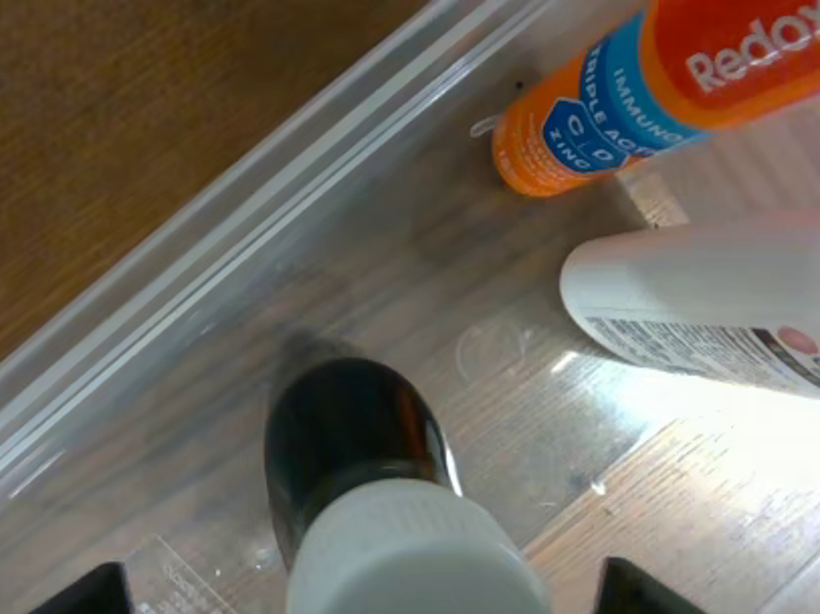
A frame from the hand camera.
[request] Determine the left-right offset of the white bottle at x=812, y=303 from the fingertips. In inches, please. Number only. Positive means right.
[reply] 2.9
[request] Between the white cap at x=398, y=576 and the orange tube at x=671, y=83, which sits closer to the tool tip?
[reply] white cap
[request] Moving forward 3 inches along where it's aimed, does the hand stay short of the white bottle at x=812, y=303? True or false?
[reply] False
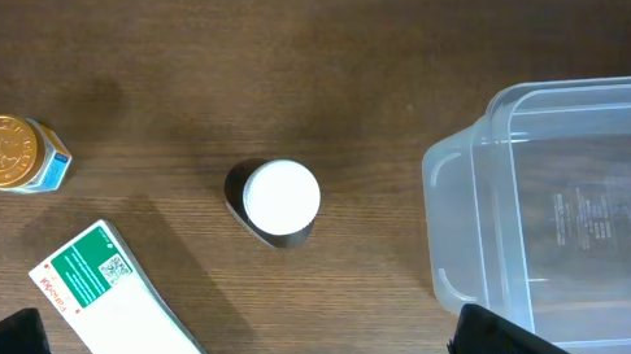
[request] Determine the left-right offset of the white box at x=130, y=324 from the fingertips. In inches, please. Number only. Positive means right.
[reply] -2.7
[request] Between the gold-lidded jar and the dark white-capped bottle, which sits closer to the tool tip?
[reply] dark white-capped bottle
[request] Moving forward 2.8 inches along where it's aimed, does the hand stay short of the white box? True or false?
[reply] True
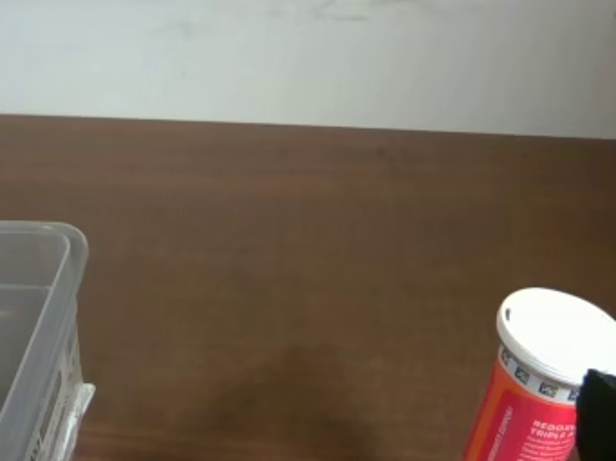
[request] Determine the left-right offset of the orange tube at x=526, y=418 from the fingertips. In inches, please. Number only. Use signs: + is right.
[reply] 3.0
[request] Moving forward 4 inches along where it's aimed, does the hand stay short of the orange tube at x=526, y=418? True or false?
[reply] False
